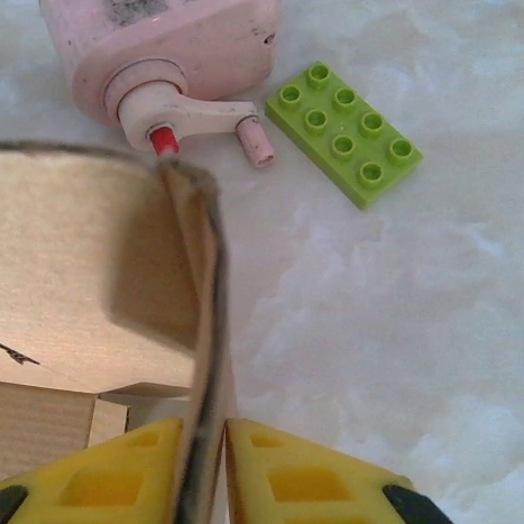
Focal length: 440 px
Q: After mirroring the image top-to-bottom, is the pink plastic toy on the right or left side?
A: left
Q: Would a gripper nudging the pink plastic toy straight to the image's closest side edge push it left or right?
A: left
